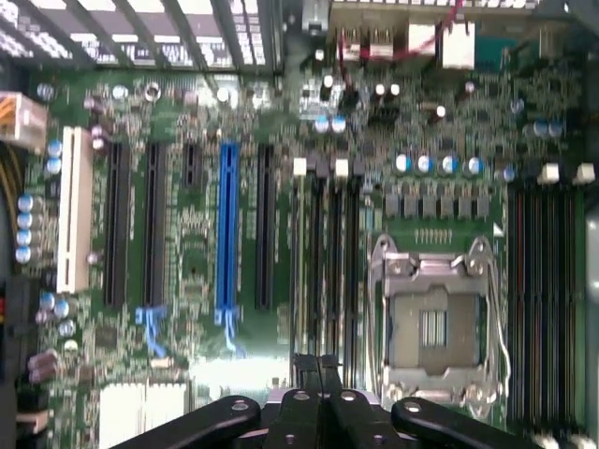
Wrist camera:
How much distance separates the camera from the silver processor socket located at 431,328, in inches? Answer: Roughly 8.1 inches.
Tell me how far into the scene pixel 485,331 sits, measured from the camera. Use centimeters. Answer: It's about 20.7 centimeters away.
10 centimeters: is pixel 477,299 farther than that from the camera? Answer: yep
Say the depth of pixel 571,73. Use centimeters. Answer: It's 21.8 centimeters away.
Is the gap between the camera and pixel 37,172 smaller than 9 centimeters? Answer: nope
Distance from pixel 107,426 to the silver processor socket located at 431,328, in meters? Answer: It comes to 0.183 meters.
